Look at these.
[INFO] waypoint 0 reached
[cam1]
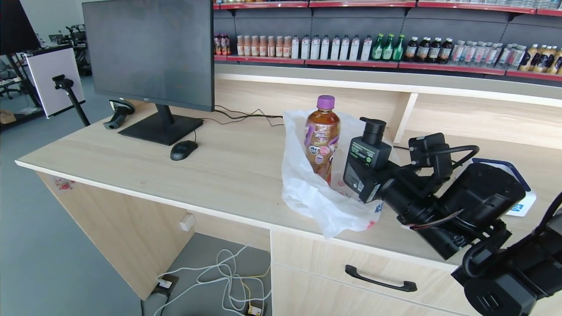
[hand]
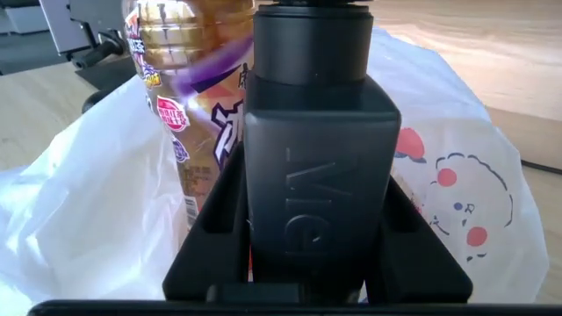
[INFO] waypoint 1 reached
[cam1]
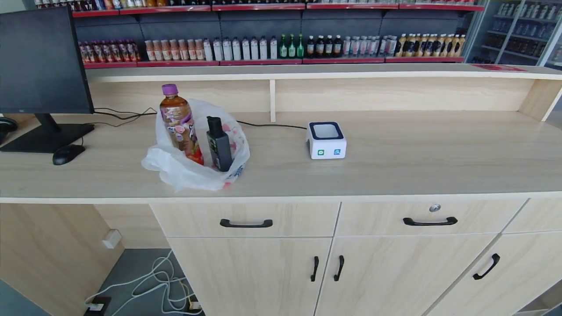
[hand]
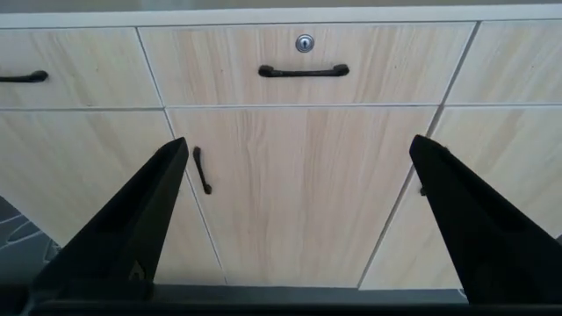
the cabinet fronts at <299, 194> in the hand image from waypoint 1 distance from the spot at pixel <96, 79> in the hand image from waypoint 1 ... 46.0 cm
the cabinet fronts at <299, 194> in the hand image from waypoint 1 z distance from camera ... 68.6 cm
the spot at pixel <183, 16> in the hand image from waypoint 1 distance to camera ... 37.2 cm
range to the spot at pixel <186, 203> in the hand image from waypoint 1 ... 69.6 cm
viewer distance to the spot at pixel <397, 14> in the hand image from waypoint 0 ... 42.1 cm
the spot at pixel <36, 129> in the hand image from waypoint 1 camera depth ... 51.8 cm
